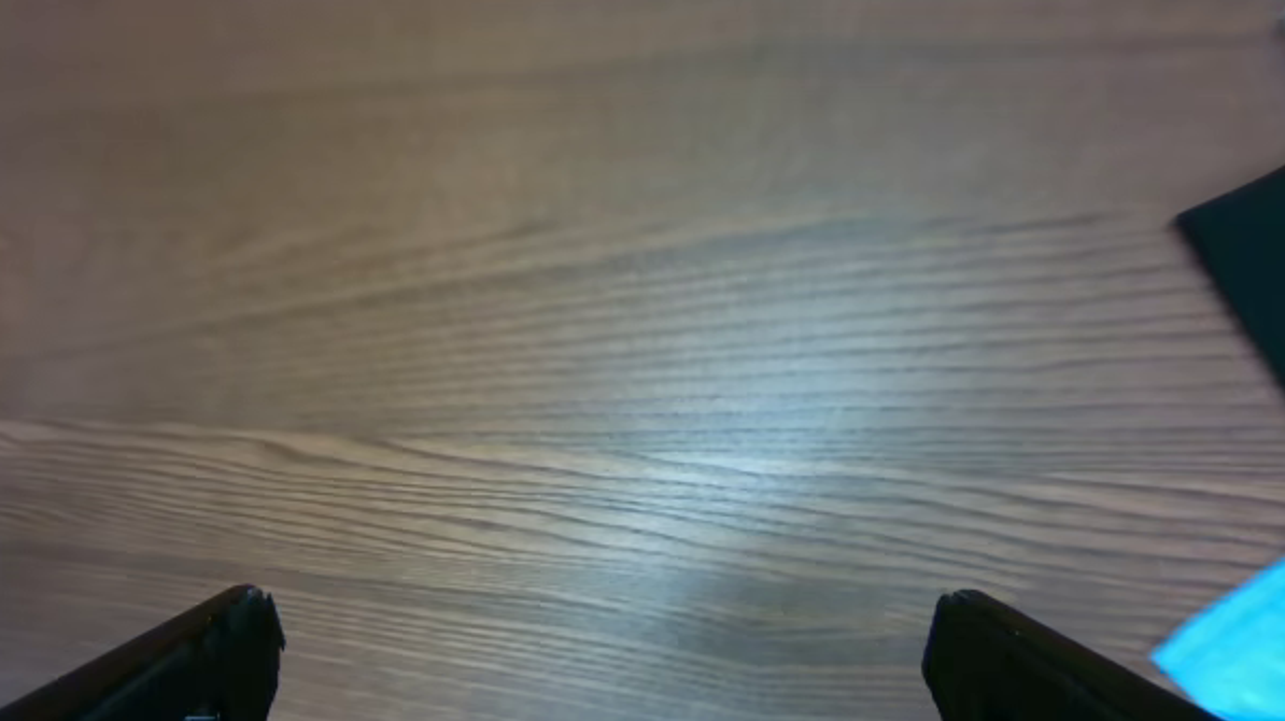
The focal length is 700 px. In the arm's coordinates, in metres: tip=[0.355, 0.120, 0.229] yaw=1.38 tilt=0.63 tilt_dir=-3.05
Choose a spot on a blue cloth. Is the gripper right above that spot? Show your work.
Blue cloth: at (1227, 655)
Going straight down, the gripper lands at: (705, 532)
Gap right in the image ≈ 0.204 m
Gap up in the image ≈ -0.044 m
Image right, in the arm's axes = (cos(yaw), sin(yaw)) = (cos(1.38), sin(1.38)) = (0.190, 0.982)
Image up, in the arm's axes = (-sin(yaw), cos(yaw)) = (-0.982, 0.190)
Move = gap right × image right + gap up × image up = 0.204 × (0.190, 0.982) + (-0.044) × (-0.982, 0.190) = (0.082, 0.192) m
New position = tip + move = (0.355, 0.120) + (0.082, 0.192) = (0.437, 0.312) m
Length of the move = √(0.082² + 0.192²) = 0.209 m
Lined up (within 0.02 m)? 0.209 ≥ 0.02, so no
